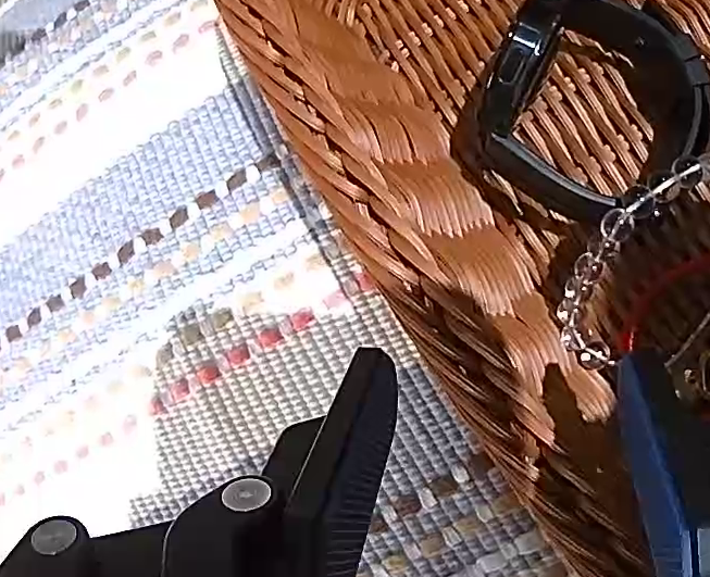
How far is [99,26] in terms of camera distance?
10.54 inches

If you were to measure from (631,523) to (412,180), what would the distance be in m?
0.10

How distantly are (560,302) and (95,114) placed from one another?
19.7cm

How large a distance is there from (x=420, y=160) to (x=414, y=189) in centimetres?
2.1

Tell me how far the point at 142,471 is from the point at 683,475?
19.3 centimetres

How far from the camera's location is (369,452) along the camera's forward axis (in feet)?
0.33

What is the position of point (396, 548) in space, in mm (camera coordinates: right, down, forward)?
(9, 81, 198)

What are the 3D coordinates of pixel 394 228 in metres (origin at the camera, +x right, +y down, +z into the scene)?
(0.009, -0.013, 0.149)

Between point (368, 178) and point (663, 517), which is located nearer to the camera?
point (663, 517)

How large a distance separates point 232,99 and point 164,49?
1.72 inches

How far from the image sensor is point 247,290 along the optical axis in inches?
8.92

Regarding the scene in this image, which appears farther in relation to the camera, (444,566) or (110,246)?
(110,246)

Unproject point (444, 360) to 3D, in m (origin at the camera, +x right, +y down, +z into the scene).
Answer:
(0.019, 0.015, 0.142)

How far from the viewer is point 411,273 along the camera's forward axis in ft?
0.49

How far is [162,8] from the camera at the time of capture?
26.1 cm

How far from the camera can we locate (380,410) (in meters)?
0.11

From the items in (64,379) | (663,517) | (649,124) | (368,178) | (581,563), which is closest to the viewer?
(663,517)

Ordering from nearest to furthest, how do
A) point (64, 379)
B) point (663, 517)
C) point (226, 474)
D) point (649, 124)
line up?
point (663, 517) < point (649, 124) < point (226, 474) < point (64, 379)

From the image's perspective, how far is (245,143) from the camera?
238 mm

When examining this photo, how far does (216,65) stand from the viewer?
24.8 centimetres

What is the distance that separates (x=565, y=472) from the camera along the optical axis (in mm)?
130

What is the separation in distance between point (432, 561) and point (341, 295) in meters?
0.09

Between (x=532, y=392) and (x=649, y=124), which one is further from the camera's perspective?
(x=649, y=124)
